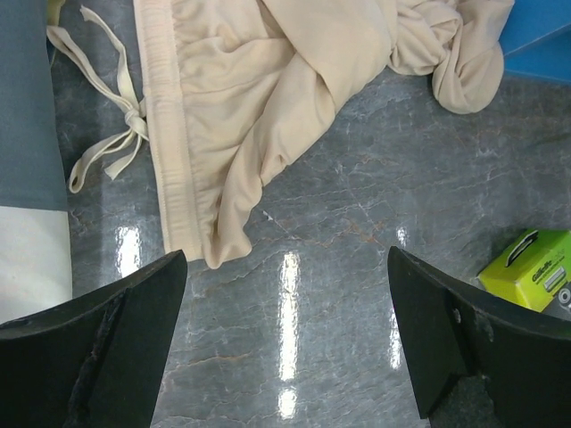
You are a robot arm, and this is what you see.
Estimate the camera's range to point (128, 182). Roughly is fine.
Answer: 305 mm
Estimate the real-world distance between point (207, 405) and point (128, 182). Roughly is fine.
Answer: 219 mm
Between point (358, 300) and point (84, 102), which is nearer the lens?
Answer: point (84, 102)
Is point (207, 405) or point (153, 281) the nearer one?
Answer: point (153, 281)
How far from the camera would you say point (368, 353) is? Roughly is fine.
Answer: 374 mm
depth from camera for point (20, 328)
Roughly is fine.
Answer: 72 mm
